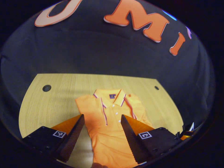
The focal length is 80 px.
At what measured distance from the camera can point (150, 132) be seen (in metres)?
0.067

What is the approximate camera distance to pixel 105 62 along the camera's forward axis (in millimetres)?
428

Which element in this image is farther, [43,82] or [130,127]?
[43,82]

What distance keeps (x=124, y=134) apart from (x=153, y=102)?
29.7 cm

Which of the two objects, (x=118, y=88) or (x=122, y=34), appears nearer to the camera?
(x=122, y=34)

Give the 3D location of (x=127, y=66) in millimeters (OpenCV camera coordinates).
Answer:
(107, -134, 490)

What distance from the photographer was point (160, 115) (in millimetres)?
349

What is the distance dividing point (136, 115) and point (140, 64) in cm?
37.4

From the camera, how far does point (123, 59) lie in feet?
1.408

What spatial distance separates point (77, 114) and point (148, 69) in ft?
1.938

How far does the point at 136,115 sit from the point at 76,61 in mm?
454

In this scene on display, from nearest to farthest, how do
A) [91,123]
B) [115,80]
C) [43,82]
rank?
1. [91,123]
2. [43,82]
3. [115,80]

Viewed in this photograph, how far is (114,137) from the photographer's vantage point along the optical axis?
219 mm

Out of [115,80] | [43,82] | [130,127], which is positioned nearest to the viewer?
[130,127]

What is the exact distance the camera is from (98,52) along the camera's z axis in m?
0.356

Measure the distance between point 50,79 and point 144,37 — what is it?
24.66 inches

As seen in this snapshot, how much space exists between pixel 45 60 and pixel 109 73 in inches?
17.21

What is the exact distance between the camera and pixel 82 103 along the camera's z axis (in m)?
0.299

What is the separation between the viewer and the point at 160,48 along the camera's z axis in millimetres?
368

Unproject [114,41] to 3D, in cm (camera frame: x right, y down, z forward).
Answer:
(1.9, -24.2, 32.2)

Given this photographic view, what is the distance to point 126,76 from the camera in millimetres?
581

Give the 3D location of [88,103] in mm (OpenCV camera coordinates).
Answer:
(-101, 100, 306)

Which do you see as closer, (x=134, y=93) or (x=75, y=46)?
(x=75, y=46)
